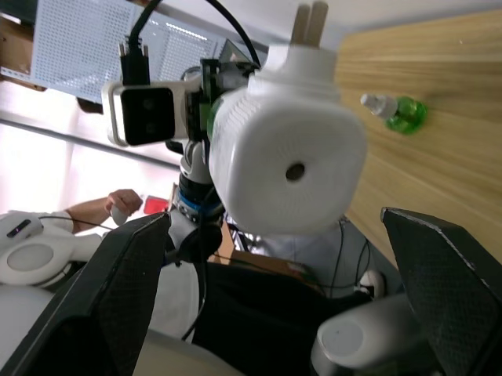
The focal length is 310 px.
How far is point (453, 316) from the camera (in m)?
0.069
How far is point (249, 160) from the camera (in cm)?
9.6
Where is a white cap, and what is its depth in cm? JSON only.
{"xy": [382, 106], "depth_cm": 37.3}
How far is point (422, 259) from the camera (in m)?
0.081
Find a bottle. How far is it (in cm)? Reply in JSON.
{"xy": [403, 113], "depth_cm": 37.9}
